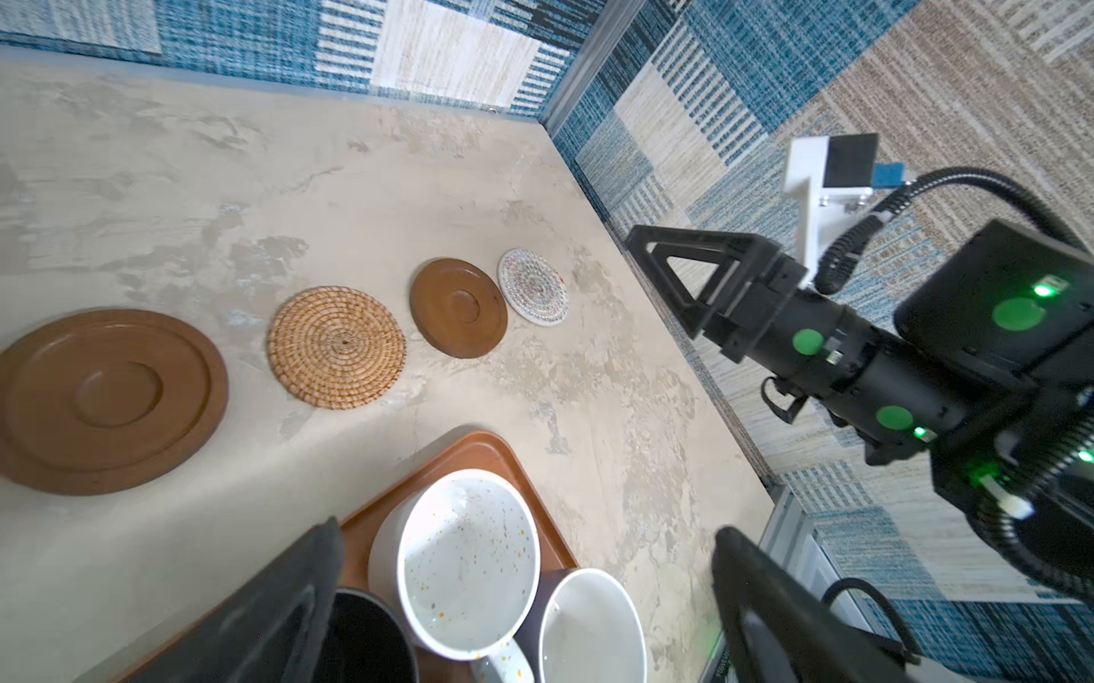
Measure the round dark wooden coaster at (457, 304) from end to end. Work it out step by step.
Real size ≈ 10.7 cm
Edges: (420, 270), (495, 345)
Size in the image = √((495 - 420)² + (345 - 270)²) = 106 px
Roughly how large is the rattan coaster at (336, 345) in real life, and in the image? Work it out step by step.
Real size ≈ 10.4 cm
Edges: (308, 402), (363, 293)
Size in the image = √((363 - 308)² + (402 - 293)²) = 122 px
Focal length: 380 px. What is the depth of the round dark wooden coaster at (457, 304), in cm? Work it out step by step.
Distance from the camera = focal length × real size / size in the image = 380 × 10.7 / 106 = 38.4 cm
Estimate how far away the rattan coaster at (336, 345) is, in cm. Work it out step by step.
Distance from the camera = focal length × real size / size in the image = 380 × 10.4 / 122 = 32.4 cm
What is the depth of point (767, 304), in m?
0.23
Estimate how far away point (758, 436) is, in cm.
62.4
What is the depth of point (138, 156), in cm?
31.2
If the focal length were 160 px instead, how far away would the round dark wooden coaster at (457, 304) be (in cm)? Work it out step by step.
Distance from the camera = focal length × real size / size in the image = 160 × 10.7 / 106 = 16.2 cm
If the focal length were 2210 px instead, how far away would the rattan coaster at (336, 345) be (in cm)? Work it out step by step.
Distance from the camera = focal length × real size / size in the image = 2210 × 10.4 / 122 = 188.4 cm
